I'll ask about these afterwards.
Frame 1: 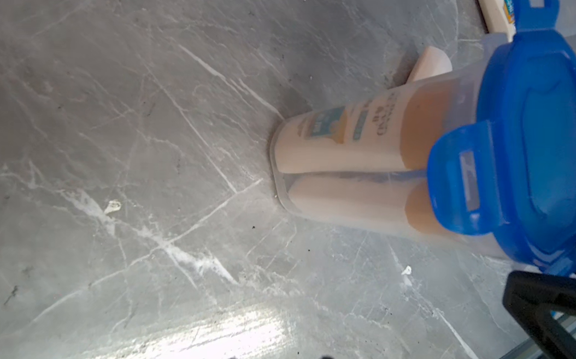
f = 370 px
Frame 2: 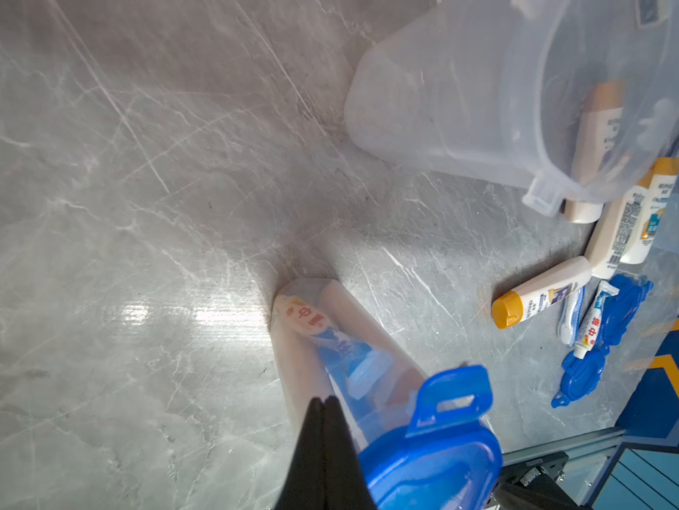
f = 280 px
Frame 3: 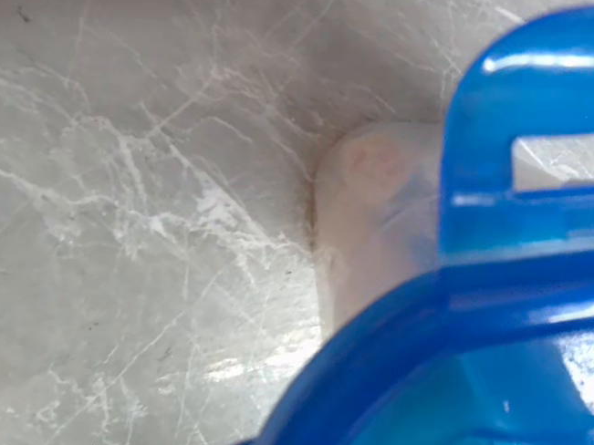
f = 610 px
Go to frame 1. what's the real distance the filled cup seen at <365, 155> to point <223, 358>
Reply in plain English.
They're about 143 millimetres apart.
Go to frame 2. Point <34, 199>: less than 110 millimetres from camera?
No.
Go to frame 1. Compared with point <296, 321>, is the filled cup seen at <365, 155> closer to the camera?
Yes.
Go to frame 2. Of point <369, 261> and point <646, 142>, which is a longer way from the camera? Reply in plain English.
My answer is point <369, 261>.
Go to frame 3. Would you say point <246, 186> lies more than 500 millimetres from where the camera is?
No.
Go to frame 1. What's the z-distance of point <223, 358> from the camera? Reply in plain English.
223 millimetres.
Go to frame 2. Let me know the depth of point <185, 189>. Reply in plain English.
I'd estimate 173 millimetres.
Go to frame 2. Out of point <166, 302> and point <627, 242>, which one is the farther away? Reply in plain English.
Point <627, 242> is deeper.
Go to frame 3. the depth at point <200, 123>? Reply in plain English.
Roughly 207 millimetres.
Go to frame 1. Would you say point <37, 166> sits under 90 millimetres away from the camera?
No.
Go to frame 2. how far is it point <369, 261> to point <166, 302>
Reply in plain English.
About 156 millimetres apart.
